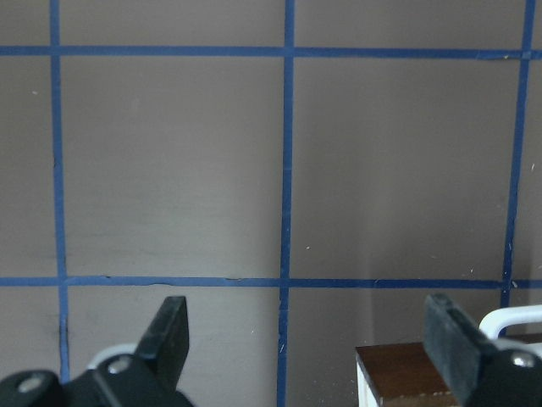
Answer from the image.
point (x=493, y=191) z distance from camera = 41 centimetres
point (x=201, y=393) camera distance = 43 centimetres
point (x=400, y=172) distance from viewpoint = 41 centimetres
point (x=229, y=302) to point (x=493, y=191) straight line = 30 centimetres
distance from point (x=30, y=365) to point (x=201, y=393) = 19 centimetres
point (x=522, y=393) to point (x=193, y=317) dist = 38 centimetres
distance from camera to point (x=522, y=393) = 8 centimetres
